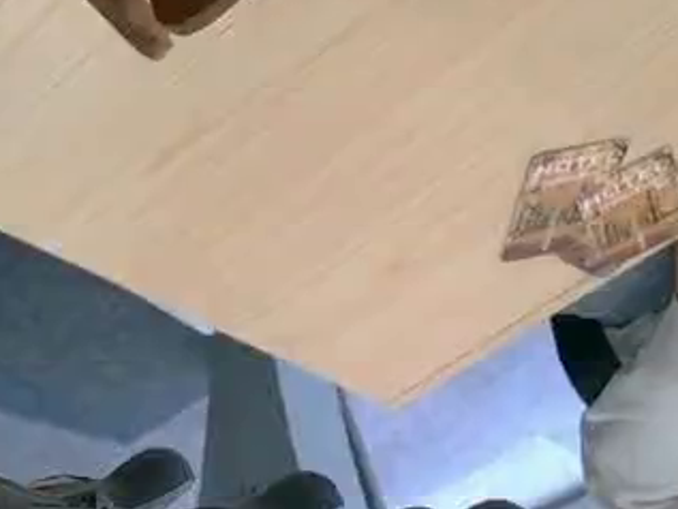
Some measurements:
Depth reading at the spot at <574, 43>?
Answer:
Approx. 41.3 cm
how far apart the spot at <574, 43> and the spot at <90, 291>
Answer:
Approx. 137.1 cm
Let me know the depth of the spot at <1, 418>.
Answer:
Approx. 189.0 cm
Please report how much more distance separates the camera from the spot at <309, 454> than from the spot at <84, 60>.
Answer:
Approx. 105.5 cm
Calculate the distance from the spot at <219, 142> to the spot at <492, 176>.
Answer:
Approx. 15.0 cm
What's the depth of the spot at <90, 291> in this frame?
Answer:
Approx. 165.8 cm
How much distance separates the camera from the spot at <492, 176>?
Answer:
Approx. 47.1 cm
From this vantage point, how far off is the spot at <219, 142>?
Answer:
Approx. 39.2 cm
